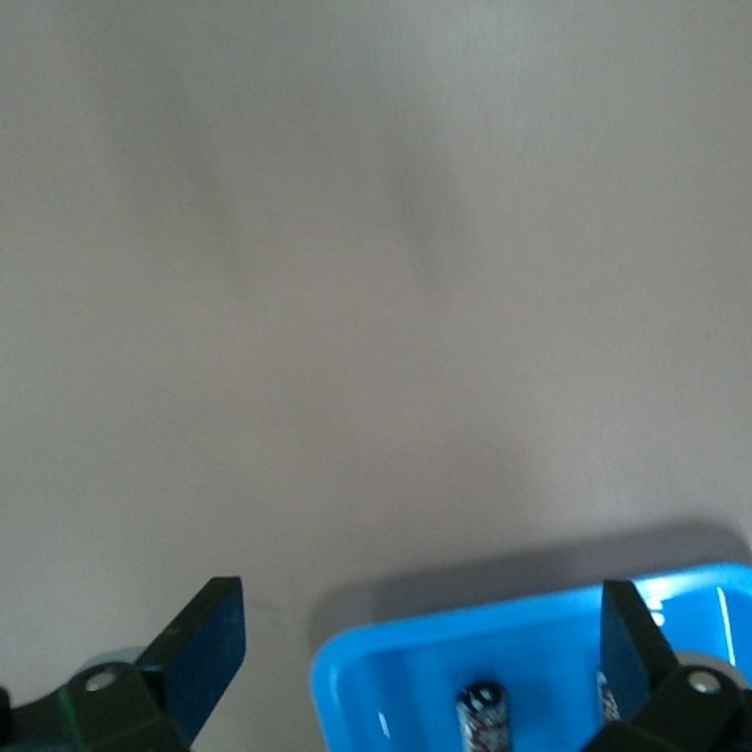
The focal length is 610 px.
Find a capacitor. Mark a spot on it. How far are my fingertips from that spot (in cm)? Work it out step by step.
Where the fingertips would meet: at (422, 612), depth ≈ 16.4 cm
Capacitor: at (481, 705), depth ≈ 34.2 cm
Ahead = object depth - fingertip depth = 34.2 - 16.4 = 17.8 cm
Right of the fingertips ≈ 2.2 cm
Down from the fingertips ≈ 12.1 cm
Total distance = √(ahead² + right² + down²) = √(17.8² + 2.2² + 12.1²) = 21.6 cm
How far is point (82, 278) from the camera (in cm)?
32.9
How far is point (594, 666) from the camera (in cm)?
35.9
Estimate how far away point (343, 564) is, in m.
0.35
